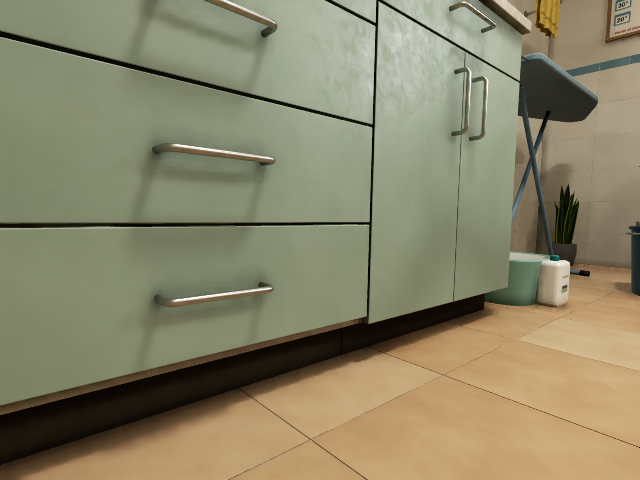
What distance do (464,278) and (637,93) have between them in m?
2.157

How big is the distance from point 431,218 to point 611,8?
2.469 meters

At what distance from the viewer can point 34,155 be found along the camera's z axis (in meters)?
0.385

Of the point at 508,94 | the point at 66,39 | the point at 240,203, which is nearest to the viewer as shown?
the point at 66,39

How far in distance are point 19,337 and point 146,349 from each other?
0.128 meters

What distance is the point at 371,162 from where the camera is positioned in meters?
0.723

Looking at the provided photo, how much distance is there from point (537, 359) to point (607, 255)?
2049 millimetres

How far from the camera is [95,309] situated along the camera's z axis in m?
0.430

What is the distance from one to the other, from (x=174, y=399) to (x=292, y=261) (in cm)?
26.9

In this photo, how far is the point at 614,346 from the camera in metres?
0.892

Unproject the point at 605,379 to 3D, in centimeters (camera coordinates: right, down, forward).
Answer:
(52.7, 25.8, 70.8)

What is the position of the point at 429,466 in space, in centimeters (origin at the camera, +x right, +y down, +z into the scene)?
(12.9, 26.8, 45.3)

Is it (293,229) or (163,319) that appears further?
(293,229)

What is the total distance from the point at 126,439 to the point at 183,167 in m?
0.357

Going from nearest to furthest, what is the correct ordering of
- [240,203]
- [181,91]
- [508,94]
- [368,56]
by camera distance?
[181,91] < [240,203] < [368,56] < [508,94]

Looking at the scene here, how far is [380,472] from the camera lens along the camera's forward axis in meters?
0.441

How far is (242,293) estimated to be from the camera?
1.669 feet

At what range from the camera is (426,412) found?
0.577m

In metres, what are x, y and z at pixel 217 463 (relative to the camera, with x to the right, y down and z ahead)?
(-0.120, 0.263, 0.451)

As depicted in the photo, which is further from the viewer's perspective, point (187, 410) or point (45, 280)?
point (187, 410)

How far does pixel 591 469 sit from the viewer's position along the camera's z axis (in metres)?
0.454

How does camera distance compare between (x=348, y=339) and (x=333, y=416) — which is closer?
(x=333, y=416)

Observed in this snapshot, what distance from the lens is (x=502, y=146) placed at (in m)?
1.068
